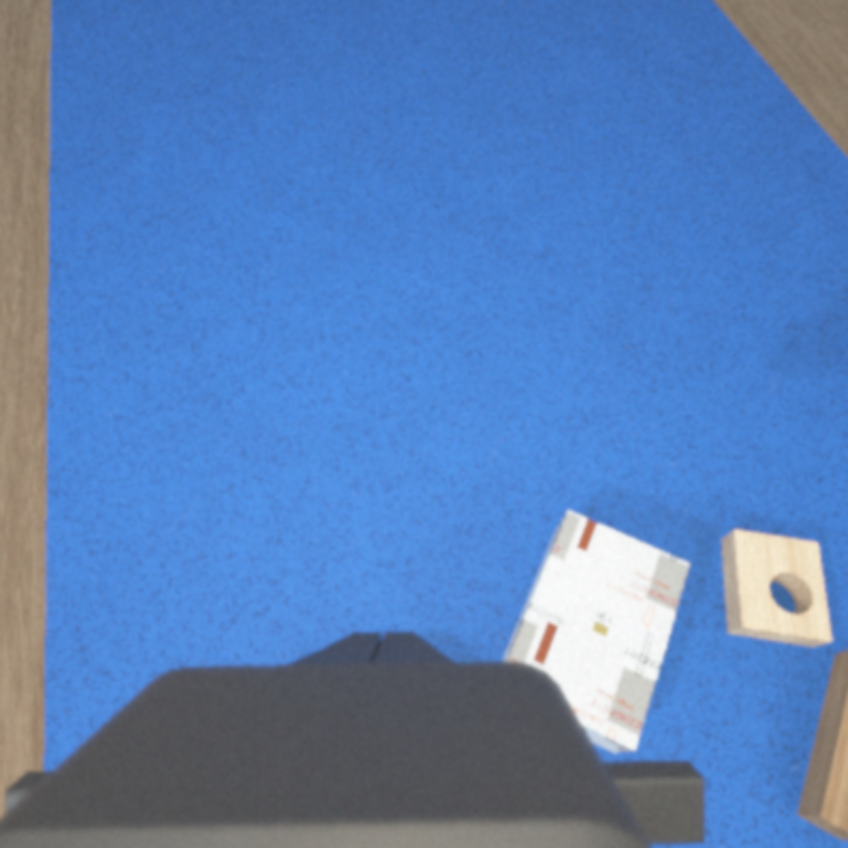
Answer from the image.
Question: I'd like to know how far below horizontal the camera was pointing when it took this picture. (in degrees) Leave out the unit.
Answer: 60

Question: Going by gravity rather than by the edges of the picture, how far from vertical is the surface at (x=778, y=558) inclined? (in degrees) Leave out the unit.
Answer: 90

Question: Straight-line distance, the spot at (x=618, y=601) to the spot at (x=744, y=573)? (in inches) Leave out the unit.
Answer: 4.0

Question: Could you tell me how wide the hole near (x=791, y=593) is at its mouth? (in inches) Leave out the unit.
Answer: 1.1

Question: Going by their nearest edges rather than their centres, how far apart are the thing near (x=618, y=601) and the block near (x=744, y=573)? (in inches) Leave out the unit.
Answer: 1.6

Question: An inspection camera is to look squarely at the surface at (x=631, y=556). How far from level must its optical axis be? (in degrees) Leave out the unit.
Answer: 90

